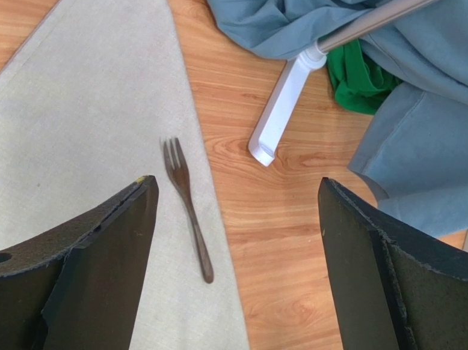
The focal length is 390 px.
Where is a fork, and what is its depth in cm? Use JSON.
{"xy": [188, 211], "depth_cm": 43.6}
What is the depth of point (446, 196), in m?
0.39
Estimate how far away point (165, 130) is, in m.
0.44
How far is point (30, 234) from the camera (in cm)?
35.1
